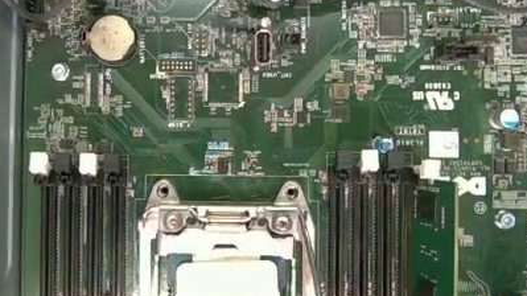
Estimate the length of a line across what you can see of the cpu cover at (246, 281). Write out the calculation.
Real size ~ 7.8 cm
Edges: (137, 279), (318, 283)
Apparent size = sqrt((318 - 137)**2 + (283 - 279)**2) = 181 px
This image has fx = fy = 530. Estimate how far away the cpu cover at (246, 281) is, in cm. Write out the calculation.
Depth = focal length * real size / apparent size = 530 * 7.8 / 181 = 22.8 cm
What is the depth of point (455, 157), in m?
0.227
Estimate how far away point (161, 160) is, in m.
0.230
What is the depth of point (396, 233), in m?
0.222
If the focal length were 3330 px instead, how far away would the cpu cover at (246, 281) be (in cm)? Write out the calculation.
Depth = focal length * real size / apparent size = 3330 * 7.8 / 181 = 143.5 cm
